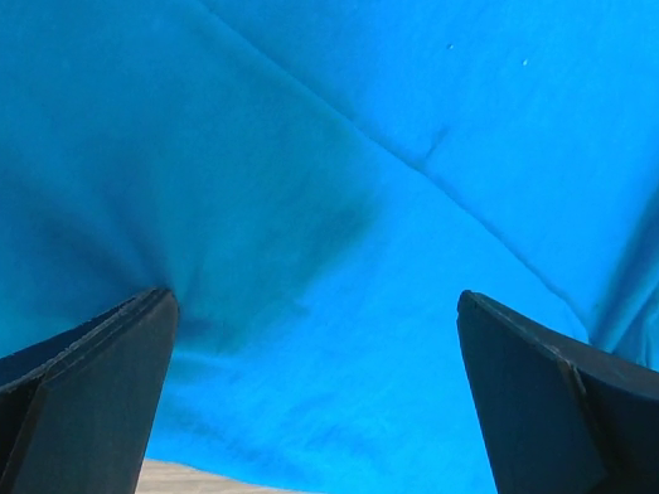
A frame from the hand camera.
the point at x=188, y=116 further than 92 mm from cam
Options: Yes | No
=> Yes
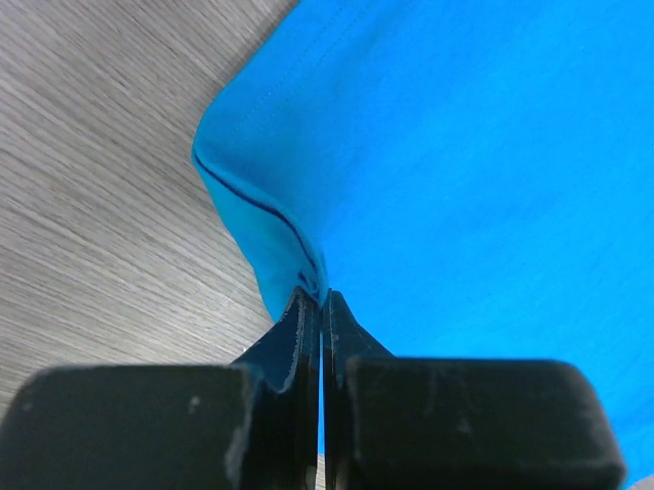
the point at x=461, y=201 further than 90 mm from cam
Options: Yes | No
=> Yes
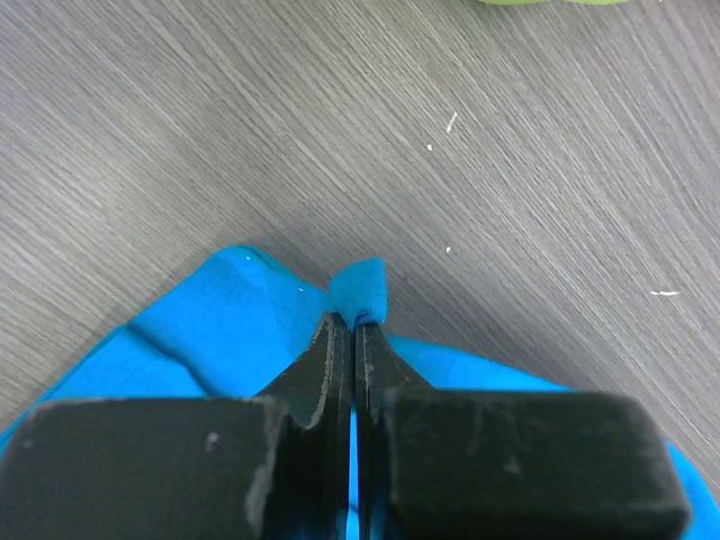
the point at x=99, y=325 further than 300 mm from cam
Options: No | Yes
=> No
